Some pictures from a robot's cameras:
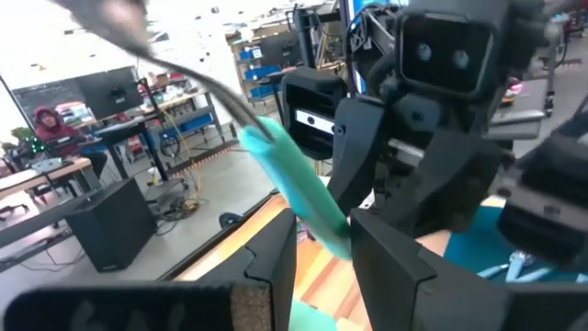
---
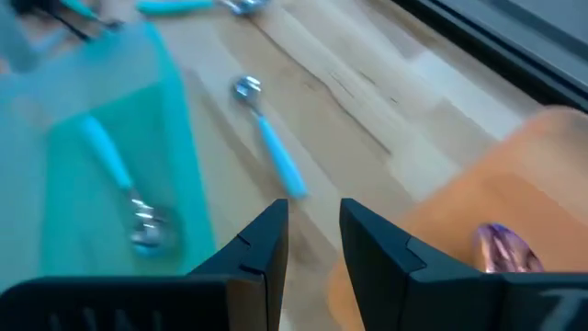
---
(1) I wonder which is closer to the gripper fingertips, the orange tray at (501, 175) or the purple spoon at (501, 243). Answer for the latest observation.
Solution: the purple spoon
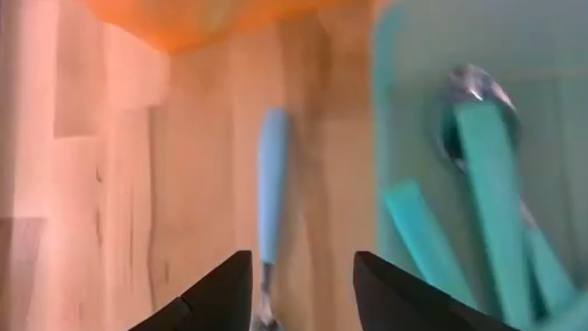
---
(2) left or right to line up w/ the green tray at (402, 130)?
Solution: right
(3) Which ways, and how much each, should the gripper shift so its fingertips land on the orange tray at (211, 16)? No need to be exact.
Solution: left by 48 mm, up by 88 mm, forward by 160 mm
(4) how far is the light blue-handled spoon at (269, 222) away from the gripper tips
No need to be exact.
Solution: 101 mm
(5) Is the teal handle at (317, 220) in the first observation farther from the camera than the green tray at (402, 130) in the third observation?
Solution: no
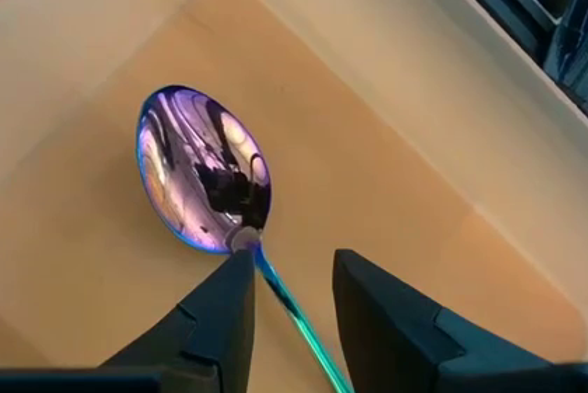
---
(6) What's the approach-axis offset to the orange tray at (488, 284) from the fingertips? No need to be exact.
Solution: 78 mm
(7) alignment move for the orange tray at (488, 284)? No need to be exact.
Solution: right by 89 mm, down by 50 mm
